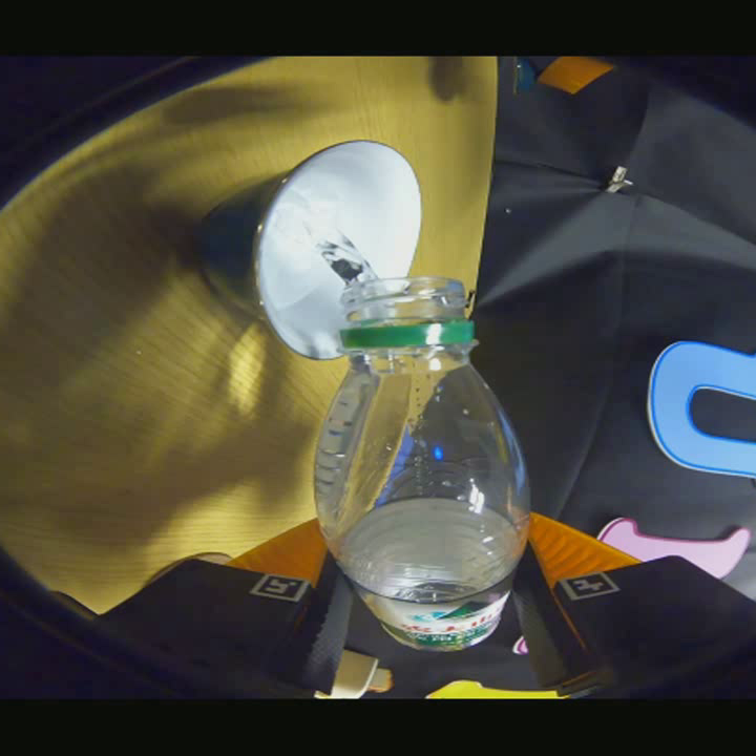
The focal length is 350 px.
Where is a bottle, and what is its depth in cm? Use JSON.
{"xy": [421, 470], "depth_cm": 8.6}
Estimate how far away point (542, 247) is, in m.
0.47
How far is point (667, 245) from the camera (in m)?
0.43
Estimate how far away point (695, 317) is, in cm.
42.5
